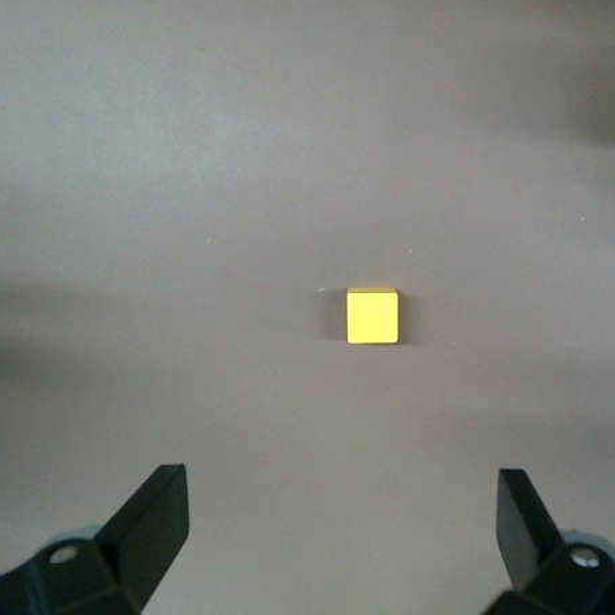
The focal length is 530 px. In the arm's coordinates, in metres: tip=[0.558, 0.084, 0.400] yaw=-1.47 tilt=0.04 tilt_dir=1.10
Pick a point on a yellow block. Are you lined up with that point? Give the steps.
Yellow block: pixel (371, 307)
Where the gripper would land: (379, 316)
Offset right in the image ≈ -0.007 m
Offset up in the image ≈ 0.009 m
Image right, in the arm's axes = (cos(yaw), sin(yaw)) = (cos(-1.47), sin(-1.47)) = (0.101, -0.995)
Image up, in the arm's axes = (-sin(yaw), cos(yaw)) = (0.995, 0.101)
Move = offset right * image right + offset up * image up = -0.007 * (0.101, -0.995) + 0.009 * (0.995, 0.101) = (0.008, 0.008) m
Goal = tip + move = (0.558, 0.084) + (0.008, 0.008) = (0.566, 0.092) m
Distance to move = sqrt(0.008^2 + 0.008^2) = 0.011 m
Lined up (within 0.02 m)? 0.011 < 0.02, so yes
